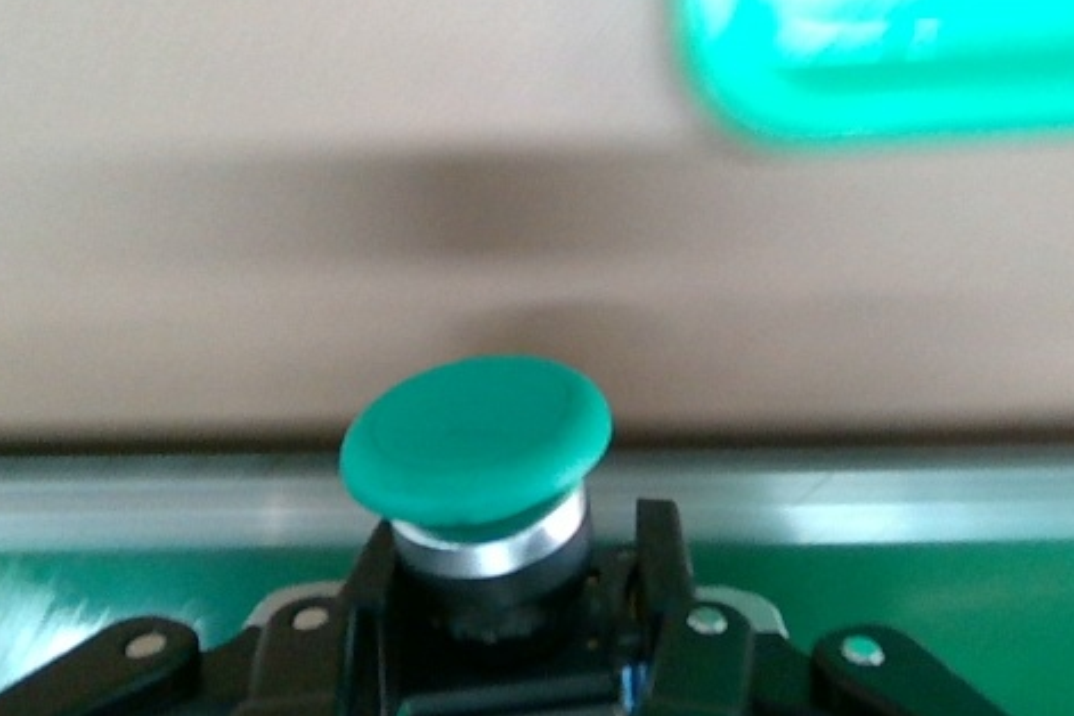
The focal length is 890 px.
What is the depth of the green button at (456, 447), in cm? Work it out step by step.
True span: about 3.9 cm
Opposite edges: (345, 478), (607, 407)
Apparent span = sqrt((607 - 345)^2 + (478 - 407)^2) = 271 px
Depth = focal length * true span / apparent span = 890 * 3.9 / 271 = 12.8 cm
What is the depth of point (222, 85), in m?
0.224
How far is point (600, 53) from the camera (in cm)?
22.0
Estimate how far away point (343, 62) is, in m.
0.222
